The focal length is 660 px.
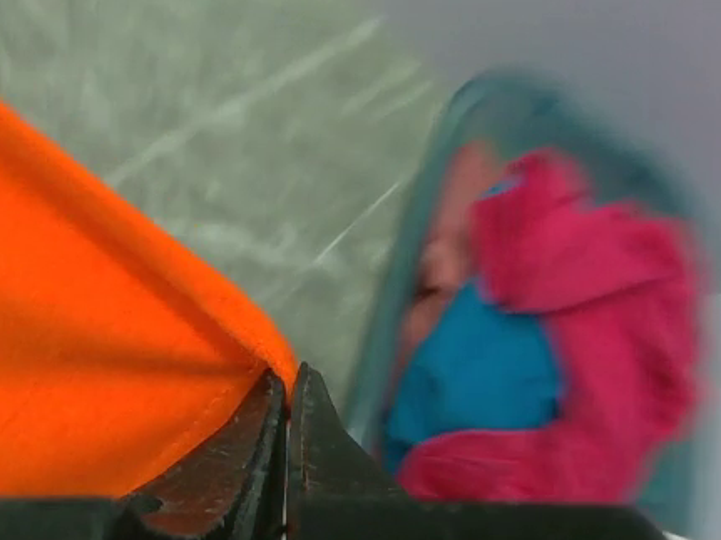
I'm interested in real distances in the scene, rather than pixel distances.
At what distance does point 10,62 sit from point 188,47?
11.6 centimetres

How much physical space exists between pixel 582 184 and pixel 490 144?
0.086 m

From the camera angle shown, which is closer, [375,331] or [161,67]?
[375,331]

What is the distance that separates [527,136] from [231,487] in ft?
1.454

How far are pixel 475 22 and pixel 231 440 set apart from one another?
464mm

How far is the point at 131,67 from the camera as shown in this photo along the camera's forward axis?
428 mm

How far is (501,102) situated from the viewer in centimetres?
46.9

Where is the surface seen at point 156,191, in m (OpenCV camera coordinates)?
(-0.129, -0.050, 0.411)

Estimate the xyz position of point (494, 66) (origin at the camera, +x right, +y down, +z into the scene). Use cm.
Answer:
(10.2, -15.6, 52.1)

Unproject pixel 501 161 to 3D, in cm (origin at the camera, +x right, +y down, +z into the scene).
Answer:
(9.8, -7.6, 47.4)

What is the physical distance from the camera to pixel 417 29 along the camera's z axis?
526mm

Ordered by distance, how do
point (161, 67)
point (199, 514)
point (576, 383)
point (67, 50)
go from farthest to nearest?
point (161, 67)
point (67, 50)
point (576, 383)
point (199, 514)

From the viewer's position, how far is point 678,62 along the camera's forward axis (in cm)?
45.3

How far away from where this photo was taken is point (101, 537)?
0.031m

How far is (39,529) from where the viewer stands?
31mm

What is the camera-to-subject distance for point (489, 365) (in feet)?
1.191

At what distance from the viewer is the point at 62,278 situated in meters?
0.198

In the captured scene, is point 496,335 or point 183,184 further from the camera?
point 183,184

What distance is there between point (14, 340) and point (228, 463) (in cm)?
13.5

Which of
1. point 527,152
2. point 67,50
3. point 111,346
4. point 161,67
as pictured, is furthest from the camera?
point 527,152

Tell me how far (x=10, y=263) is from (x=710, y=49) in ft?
1.412

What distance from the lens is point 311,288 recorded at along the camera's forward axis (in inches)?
17.47

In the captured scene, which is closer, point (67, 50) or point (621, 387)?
point (621, 387)
